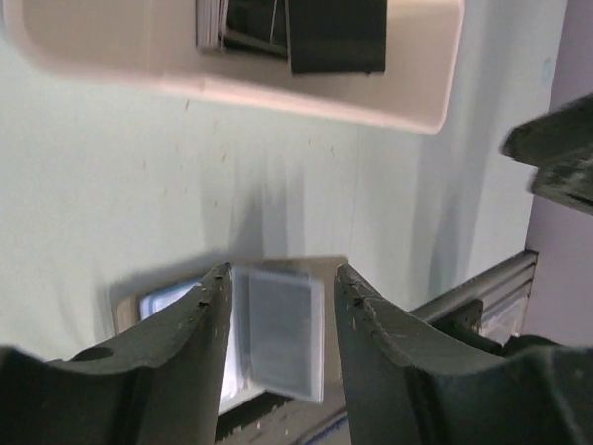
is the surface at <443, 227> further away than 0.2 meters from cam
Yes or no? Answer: Yes.
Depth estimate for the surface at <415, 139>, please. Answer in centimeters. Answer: Approximately 40.4 centimeters.
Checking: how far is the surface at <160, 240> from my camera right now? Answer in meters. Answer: Approximately 0.246 meters.
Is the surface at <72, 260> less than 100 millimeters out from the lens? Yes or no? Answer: No.
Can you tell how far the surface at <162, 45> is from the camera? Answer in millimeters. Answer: Approximately 219 millimeters.
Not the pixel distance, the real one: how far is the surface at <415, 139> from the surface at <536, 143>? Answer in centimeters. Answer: Approximately 22.6 centimeters.
